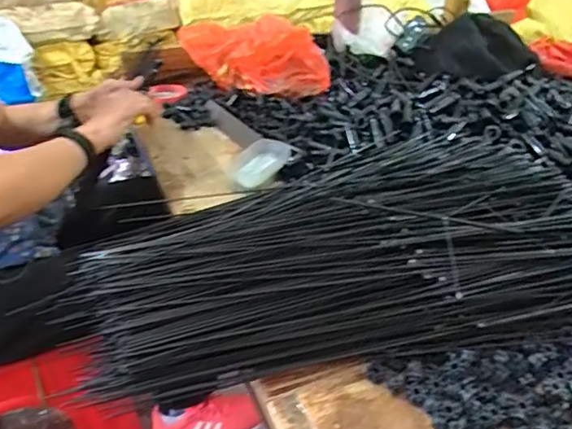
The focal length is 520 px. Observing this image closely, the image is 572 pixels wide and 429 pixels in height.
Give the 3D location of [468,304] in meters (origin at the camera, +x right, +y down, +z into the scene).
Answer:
(0.180, 0.088, 0.508)

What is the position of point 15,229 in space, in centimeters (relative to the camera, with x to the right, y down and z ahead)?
(-45.5, 2.4, 87.1)

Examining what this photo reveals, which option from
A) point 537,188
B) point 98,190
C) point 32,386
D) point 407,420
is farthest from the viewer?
point 98,190

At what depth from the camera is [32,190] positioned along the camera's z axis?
1.976 feet

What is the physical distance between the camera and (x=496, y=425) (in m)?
0.455

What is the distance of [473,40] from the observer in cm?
104.5

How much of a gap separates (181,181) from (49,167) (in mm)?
284

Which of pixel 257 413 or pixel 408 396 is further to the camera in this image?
pixel 257 413

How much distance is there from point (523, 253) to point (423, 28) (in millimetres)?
809

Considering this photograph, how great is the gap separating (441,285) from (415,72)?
0.776m

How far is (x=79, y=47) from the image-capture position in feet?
7.453

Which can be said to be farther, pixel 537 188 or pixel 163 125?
pixel 163 125

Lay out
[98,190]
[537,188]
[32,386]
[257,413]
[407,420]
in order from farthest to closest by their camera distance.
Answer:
[257,413] > [98,190] > [32,386] > [537,188] > [407,420]

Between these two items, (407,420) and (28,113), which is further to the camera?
(28,113)

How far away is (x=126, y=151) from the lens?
123.2cm

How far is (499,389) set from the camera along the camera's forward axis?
1.575 ft

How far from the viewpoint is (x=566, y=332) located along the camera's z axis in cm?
52.0

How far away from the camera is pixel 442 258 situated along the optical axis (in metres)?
0.516

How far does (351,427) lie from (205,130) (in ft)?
2.285

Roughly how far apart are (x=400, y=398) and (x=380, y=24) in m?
1.003

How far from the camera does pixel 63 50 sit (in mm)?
2210

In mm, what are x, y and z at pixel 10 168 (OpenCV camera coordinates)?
(-308, -52, 582)

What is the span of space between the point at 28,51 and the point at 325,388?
2.060 meters
